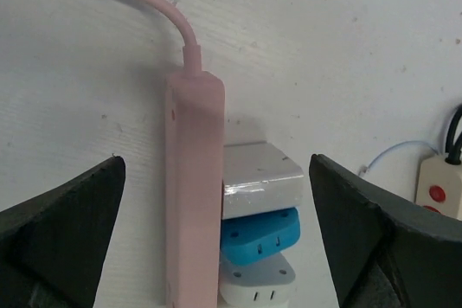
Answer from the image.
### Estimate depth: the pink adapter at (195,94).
Approx. 18.0 centimeters.

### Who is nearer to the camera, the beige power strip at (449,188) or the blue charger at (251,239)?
The blue charger.

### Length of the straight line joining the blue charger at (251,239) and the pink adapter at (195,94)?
Approx. 9.7 centimeters.

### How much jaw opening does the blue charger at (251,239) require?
Approx. 2.6 centimeters.

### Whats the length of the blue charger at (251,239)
Approx. 5.2 centimeters.

